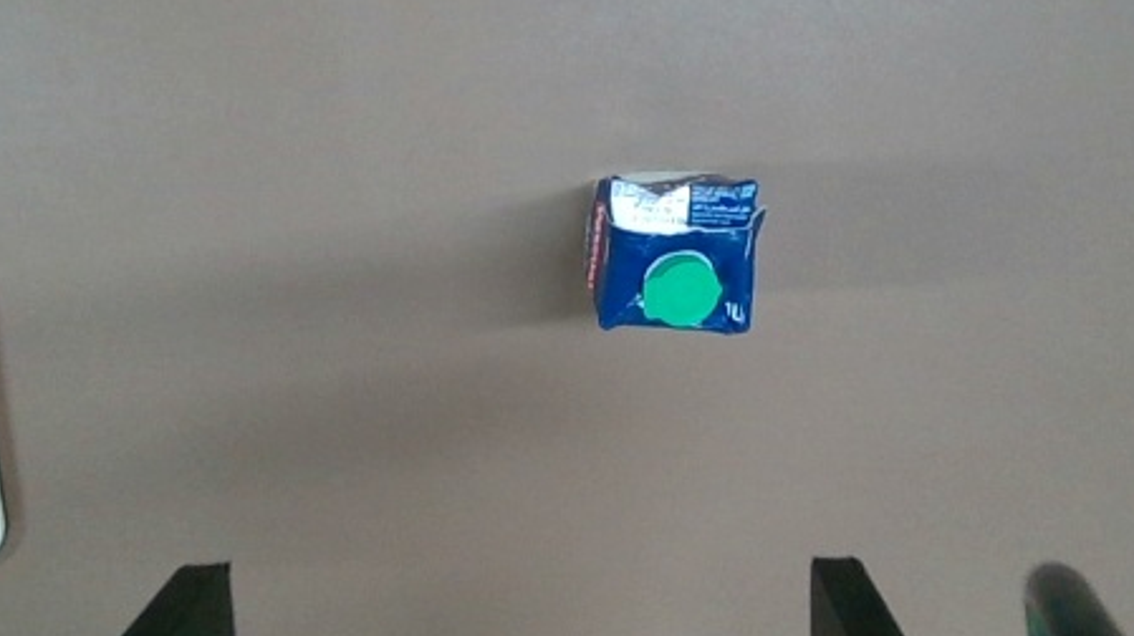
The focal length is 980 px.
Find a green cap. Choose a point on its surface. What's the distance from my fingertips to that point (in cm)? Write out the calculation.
Where the fingertips would meet: pixel (522, 576), depth ≈ 16.4 cm
Green cap: pixel (678, 286), depth ≈ 42.4 cm
Ahead = object depth − fingertip depth = 42.4 − 16.4 = 26.0 cm
Right of the fingertips ≈ 5.0 cm
Down from the fingertips ≈ -3.1 cm
Straight-line distance = √(ahead² + right² + down²) = √(26.0² + 5.0² + (-3.1)²) = 26.7 cm
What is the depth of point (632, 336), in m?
0.63
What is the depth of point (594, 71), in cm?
61.1
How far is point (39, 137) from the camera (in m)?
0.62
